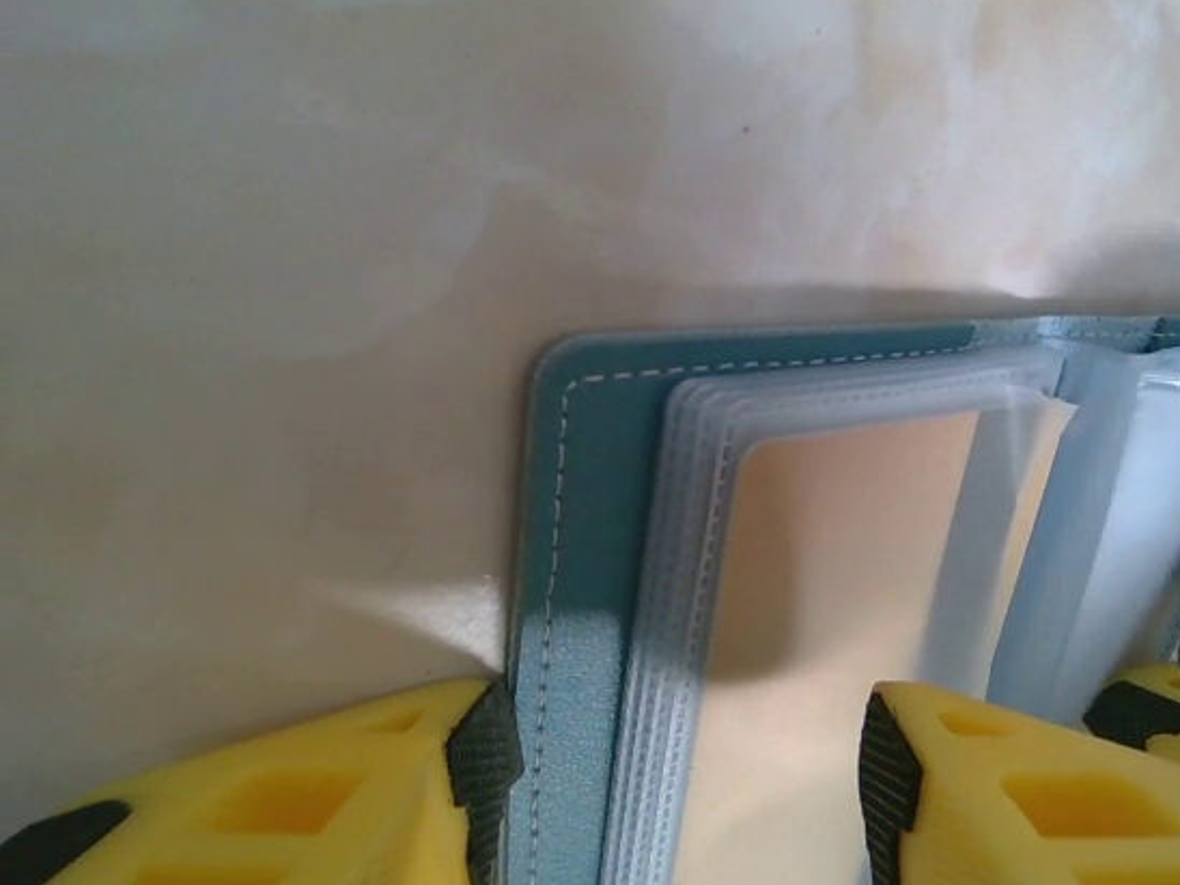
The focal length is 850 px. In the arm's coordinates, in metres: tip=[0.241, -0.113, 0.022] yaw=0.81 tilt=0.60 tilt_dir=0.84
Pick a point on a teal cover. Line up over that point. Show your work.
Teal cover: pixel (578, 532)
Where the gripper would land: (682, 719)
Error right in the picture ≈ -0.008 m
Error up in the picture ≈ 0.024 m
Picture right, in the arm's axes = (cos(yaw), sin(yaw)) = (cos(0.81), sin(0.81)) = (0.689, 0.724)
Picture up, in the arm's axes = (-sin(yaw), cos(yaw)) = (-0.724, 0.689)
Move = error right × picture right + error up × picture up = -0.008 × (0.689, 0.724) + 0.024 × (-0.724, 0.689) = (-0.023, 0.011) m
New position = tip + move = (0.241, -0.113) + (-0.023, 0.011) = (0.218, -0.102) m
Distance to move = √((-0.023)² + 0.011²) = 0.025 m
Already lined up (within 0.02 m)? 0.025 ≥ 0.02, so no
